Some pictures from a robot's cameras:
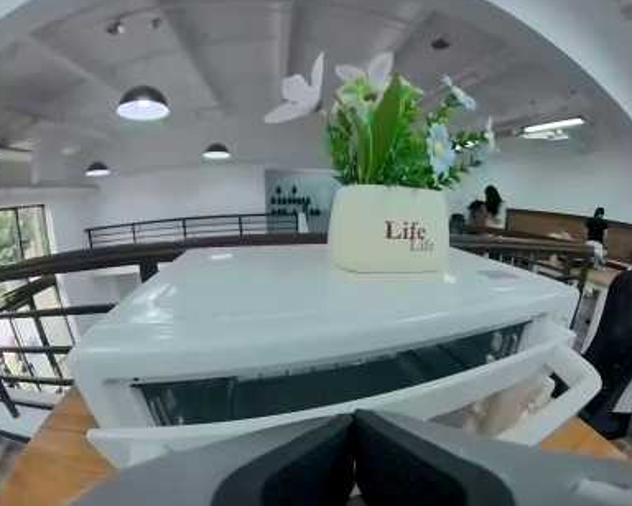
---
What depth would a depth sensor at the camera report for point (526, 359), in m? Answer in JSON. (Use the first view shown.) {"answer_m": 0.12}
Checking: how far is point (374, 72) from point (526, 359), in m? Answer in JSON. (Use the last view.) {"answer_m": 0.26}
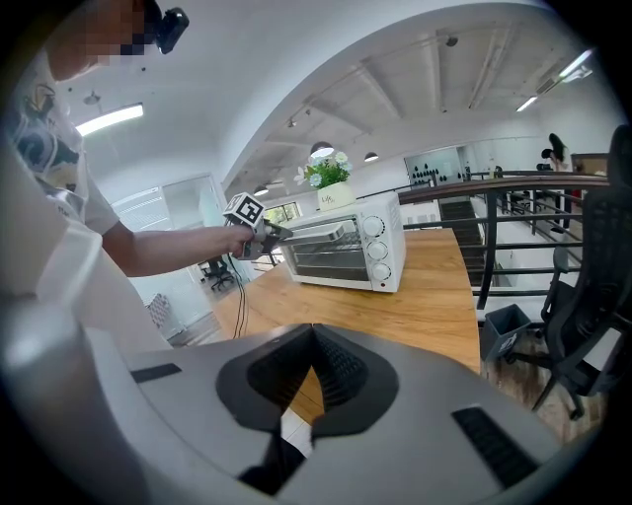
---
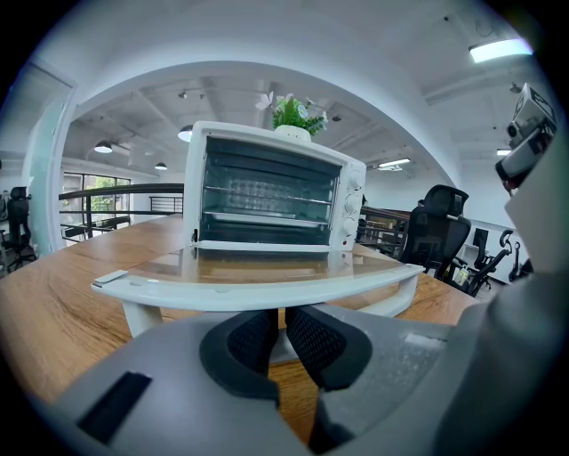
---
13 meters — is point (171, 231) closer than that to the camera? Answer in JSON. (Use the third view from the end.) {"answer": true}
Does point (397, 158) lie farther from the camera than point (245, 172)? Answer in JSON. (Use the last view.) {"answer": true}
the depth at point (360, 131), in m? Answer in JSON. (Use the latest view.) {"answer_m": 3.17}
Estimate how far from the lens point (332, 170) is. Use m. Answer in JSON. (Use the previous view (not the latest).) {"answer_m": 0.45}
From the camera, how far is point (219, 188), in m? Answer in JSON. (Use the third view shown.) {"answer_m": 0.26}
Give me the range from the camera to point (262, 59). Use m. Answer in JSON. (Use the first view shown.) {"answer_m": 3.62}
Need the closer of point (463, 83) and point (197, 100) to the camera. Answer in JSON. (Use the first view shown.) {"answer": "point (463, 83)"}
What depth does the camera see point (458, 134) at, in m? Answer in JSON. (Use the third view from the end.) {"answer_m": 0.21}
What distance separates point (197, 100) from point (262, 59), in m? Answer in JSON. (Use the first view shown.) {"answer_m": 1.42}
